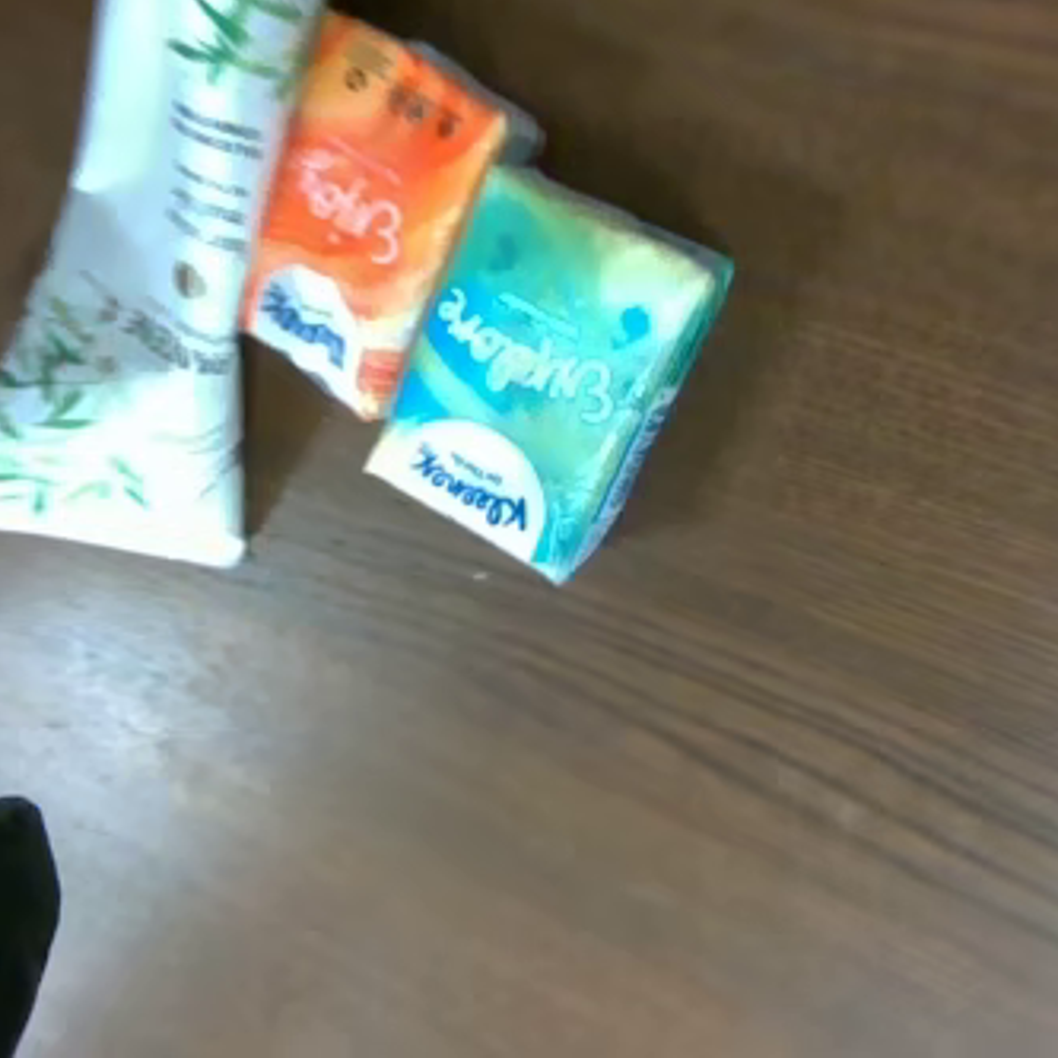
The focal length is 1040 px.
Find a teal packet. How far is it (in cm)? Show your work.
Location: (579, 297)
Edge pixels: (467, 525), (619, 210)
Size in the image = √((619 - 467)² + (525 - 210)²) = 350 px
Physical size ≈ 7.4 cm
Depth = focal length · physical size / size in the image = 1040 · 7.4 / 350 = 22.0 cm
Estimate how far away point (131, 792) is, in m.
0.321
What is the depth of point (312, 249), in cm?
22.6
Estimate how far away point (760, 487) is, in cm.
22.9
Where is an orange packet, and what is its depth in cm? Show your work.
Location: (395, 138)
Edge pixels: (291, 357), (425, 55)
Size in the image = √((425 - 291)² + (357 - 55)²) = 330 px
Physical size ≈ 7.3 cm
Depth = focal length · physical size / size in the image = 1040 · 7.3 / 330 = 23.0 cm
